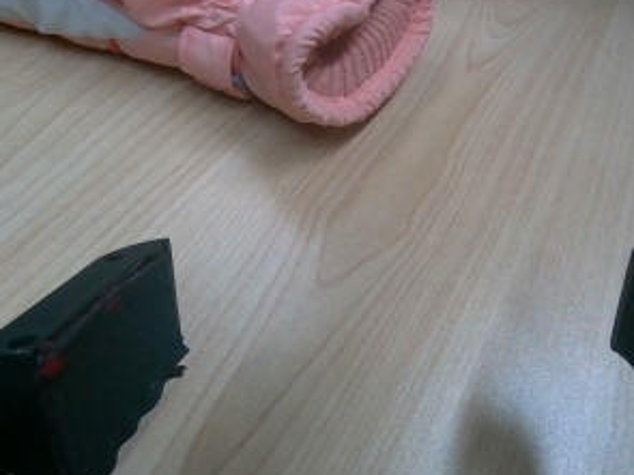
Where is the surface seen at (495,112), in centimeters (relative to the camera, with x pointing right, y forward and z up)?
(7.1, 18.1, 4.9)

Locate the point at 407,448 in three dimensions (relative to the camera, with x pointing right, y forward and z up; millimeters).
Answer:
(21, 104, -48)

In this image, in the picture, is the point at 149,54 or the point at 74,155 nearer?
the point at 74,155

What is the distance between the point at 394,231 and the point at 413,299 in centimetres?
2.4

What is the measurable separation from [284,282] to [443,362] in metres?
0.048

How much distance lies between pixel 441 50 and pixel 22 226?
175 mm

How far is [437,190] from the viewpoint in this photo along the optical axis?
0.154m

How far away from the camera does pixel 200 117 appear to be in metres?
0.173

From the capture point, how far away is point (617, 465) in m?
0.101

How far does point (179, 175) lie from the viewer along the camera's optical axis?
15.5cm

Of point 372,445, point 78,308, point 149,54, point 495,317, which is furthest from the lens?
point 149,54

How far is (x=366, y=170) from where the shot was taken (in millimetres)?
158

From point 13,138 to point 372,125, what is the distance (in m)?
0.123

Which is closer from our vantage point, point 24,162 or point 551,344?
point 551,344

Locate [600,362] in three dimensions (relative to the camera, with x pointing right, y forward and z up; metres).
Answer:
(0.075, 0.117, -0.033)

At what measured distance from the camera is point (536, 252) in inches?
5.45

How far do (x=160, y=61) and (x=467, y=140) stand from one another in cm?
11.9

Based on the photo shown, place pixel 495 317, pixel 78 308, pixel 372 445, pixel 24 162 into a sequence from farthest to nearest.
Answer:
pixel 24 162, pixel 495 317, pixel 372 445, pixel 78 308

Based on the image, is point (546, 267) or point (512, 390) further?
point (546, 267)

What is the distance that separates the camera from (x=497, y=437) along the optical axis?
10.5cm

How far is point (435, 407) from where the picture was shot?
4.30 inches

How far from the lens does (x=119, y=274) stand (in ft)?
0.255

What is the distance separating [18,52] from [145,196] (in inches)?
3.92
